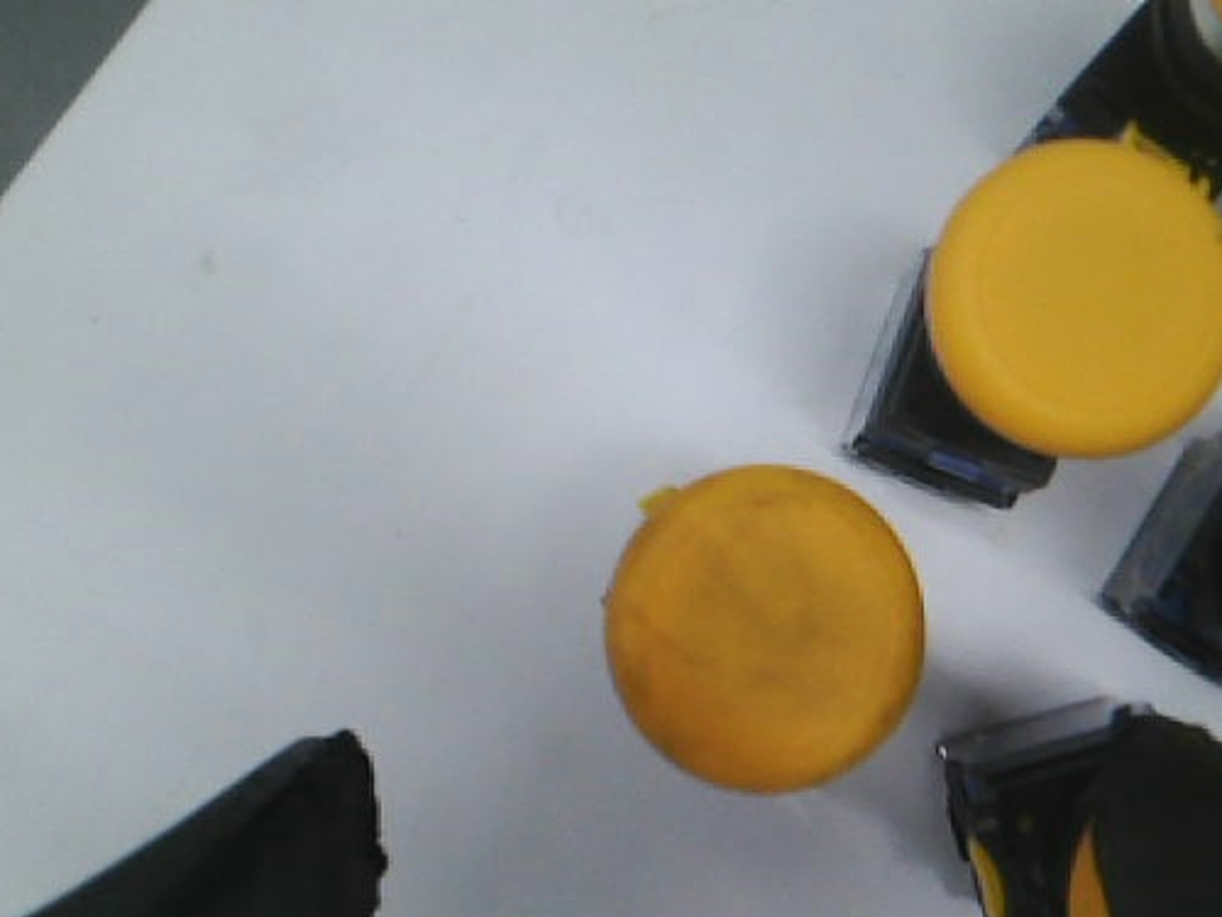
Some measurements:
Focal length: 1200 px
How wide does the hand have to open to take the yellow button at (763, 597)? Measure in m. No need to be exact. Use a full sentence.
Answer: From the image, the width of the yellow button at (763, 597) is estimated at 0.04m.
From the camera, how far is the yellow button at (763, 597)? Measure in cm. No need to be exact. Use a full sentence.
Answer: The yellow button at (763, 597) lies at roughly 14cm from the camera.
